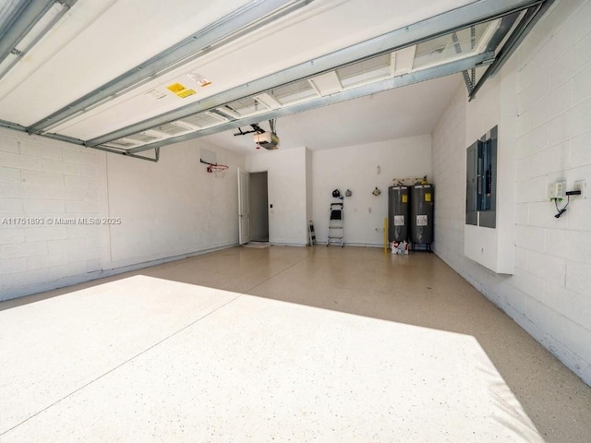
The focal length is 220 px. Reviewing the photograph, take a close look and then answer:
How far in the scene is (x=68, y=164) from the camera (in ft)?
11.2

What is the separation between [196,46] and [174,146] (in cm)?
387

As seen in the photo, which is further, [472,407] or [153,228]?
[153,228]

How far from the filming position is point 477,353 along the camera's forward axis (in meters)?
1.58

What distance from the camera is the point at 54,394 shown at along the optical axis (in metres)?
1.29

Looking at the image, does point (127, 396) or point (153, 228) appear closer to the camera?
point (127, 396)

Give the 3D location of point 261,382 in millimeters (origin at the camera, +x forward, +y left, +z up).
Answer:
(1348, 208, -995)

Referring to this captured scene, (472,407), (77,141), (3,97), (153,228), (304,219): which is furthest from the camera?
(304,219)

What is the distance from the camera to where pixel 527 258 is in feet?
6.10

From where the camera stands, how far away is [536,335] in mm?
1739

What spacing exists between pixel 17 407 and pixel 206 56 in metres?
2.57

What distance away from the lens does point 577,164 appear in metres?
1.40

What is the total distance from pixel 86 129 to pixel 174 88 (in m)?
1.97

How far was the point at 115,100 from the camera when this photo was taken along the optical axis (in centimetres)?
238

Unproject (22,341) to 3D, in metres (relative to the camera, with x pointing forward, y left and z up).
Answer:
(1.83, 2.29, -1.01)

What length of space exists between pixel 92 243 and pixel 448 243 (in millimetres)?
6253

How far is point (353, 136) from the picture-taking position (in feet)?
18.1

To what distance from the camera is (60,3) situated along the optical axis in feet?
4.29

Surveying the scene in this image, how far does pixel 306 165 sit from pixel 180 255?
4.06 m

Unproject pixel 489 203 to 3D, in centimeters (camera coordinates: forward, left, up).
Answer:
(230, -205, 19)

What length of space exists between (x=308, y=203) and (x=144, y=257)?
4345 millimetres

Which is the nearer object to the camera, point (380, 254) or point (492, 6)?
point (492, 6)

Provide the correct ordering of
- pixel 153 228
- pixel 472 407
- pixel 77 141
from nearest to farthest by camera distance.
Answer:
pixel 472 407 → pixel 77 141 → pixel 153 228
